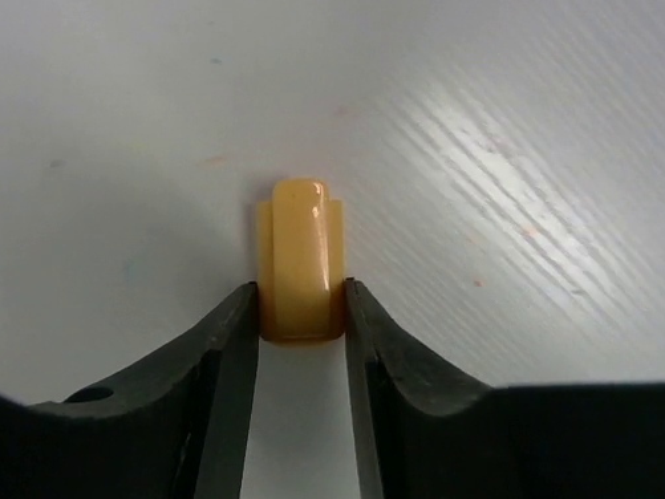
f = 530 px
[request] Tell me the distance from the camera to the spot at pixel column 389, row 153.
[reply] 15.1 cm.
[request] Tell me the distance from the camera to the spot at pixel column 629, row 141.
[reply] 15.6 cm.
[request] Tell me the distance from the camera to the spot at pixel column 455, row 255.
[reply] 15.6 cm.
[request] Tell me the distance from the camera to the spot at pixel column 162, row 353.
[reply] 9.5 cm.
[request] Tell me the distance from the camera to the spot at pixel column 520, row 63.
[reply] 15.1 cm.
